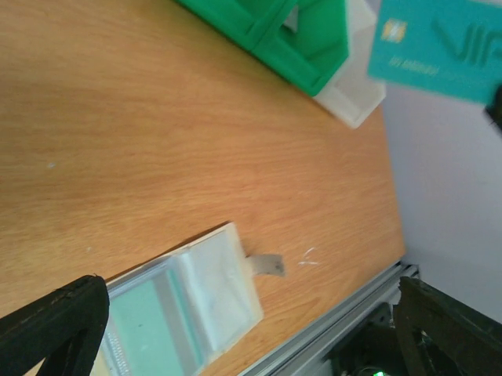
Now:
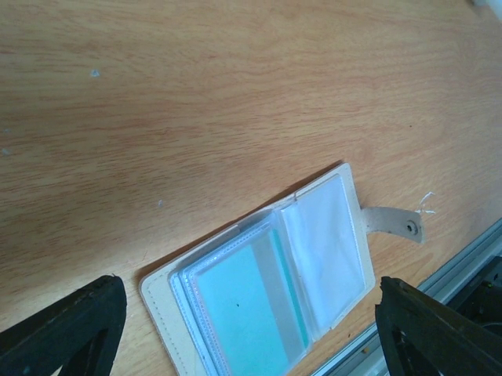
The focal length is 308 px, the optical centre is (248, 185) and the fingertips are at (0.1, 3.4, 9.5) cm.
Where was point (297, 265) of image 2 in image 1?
[191, 298]
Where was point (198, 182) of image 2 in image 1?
[117, 235]
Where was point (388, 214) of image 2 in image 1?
[265, 259]
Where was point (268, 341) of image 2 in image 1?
[166, 357]
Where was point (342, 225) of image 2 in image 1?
[229, 268]
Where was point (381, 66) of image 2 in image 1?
[261, 157]
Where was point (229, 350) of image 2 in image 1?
[132, 363]
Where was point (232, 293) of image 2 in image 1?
[135, 316]
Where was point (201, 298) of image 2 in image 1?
[111, 318]
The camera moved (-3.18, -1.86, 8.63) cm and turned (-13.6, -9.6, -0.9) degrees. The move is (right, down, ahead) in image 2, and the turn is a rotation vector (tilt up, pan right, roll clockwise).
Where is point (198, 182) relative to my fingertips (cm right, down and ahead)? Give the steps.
Match in image 1: (117, 235)
Lens distortion: small
Without the rotation = (117, 235) rotated by (13.6, 9.6, 0.9) degrees = (175, 159)
Disparity in x = 175 − 198 = -23 px
Pixels from centre = 175 − 248 = -73 px
Depth = (focal length × move right − pixels from centre × move ahead) / disparity = (308 × (-3.18) − (-73) × 8.63) / (-23) = (-979.44 − (-629.99)) / (-23) = -349.45 / (-23) = 15.2 cm
Right of the camera = (x − centre x) × depth / focal length = (198 − 248) × 15.2 / 308 = -2.5 cm
Down from the camera = (y − centre y) × depth / focal length = (182 − 185) × 15.2 / 308 = -0.1 cm
From the fingertips = (right, down, depth) − fingertips = (-2.5, -0.1, 15.2) − (0.1, 3.4, 9.5) = (-2.6, -3.5, 5.7) cm
Is that point where the fingertips would close? no
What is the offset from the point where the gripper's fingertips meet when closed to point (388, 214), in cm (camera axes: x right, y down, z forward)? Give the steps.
Match in image 1: (265, 259)
Lens distortion: small
Without the rotation = (265, 259) rotated by (13.6, 9.6, 0.9) degrees = (316, 186)
Disparity in x = 316 − 388 = -72 px
Pixels from centre = 316 − 248 = 68 px
Depth = (focal length × move right − pixels from centre × move ahead) / disparity = (308 × (-3.18) − 68 × 8.63) / (-72) = (-979.44 − 586.84) / (-72) = -1566.28 / (-72) = 21.8 cm
Right of the camera = (x − centre x) × depth / focal length = (388 − 248) × 21.8 / 308 = 9.9 cm
Down from the camera = (y − centre y) × depth / focal length = (214 − 185) × 21.8 / 308 = 2.1 cm
From the fingertips = (right, down, depth) − fingertips = (9.9, 2.1, 21.8) − (0.1, 3.4, 9.5) = (9.8, -1.3, 12.3) cm
Is that point where the fingertips would close? no
